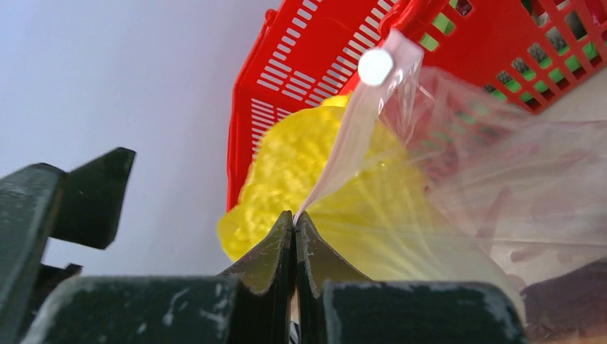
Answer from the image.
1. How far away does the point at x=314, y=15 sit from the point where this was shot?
Roughly 0.485 metres from the viewpoint.
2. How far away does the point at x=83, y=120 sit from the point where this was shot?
Roughly 0.570 metres from the viewpoint.
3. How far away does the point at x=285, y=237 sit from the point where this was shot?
Roughly 0.108 metres from the viewpoint.
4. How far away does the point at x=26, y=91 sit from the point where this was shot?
Roughly 0.529 metres from the viewpoint.
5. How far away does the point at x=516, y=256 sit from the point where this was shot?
Roughly 0.299 metres from the viewpoint.
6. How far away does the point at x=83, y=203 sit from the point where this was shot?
Roughly 0.217 metres from the viewpoint.
